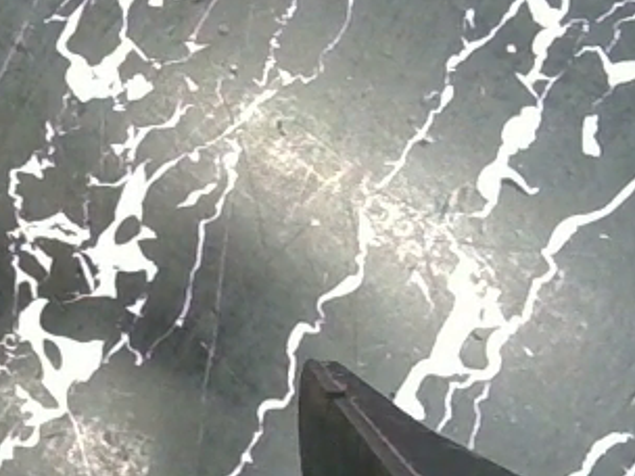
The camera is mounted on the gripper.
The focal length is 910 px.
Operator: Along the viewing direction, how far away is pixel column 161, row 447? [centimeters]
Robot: Around 26.4 cm
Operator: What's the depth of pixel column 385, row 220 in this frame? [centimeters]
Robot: Around 26.9 cm
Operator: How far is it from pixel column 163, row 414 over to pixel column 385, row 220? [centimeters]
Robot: Around 8.6 cm
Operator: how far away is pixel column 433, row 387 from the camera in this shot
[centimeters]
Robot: Around 27.2 cm
